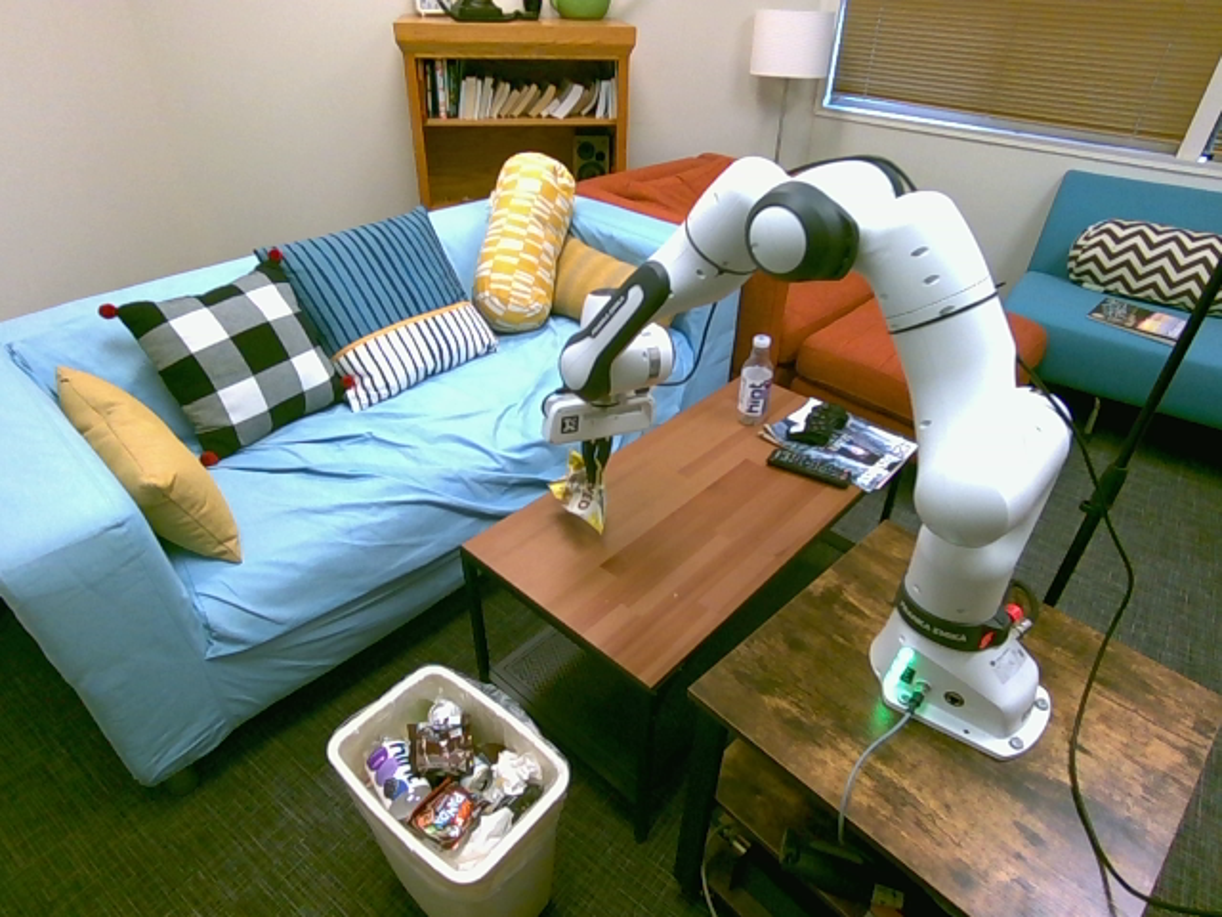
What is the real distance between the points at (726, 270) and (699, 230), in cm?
5.9
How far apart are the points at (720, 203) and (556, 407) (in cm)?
45.8
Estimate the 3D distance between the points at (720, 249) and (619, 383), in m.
0.26
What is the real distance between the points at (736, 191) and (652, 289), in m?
0.16
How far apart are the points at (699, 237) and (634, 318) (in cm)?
13.5
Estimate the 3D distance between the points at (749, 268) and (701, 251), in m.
0.06
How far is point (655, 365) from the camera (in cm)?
113.4
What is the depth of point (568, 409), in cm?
124.2
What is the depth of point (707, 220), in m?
0.91
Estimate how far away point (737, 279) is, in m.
0.96
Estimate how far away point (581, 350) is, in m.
1.08
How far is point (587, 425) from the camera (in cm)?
127.4
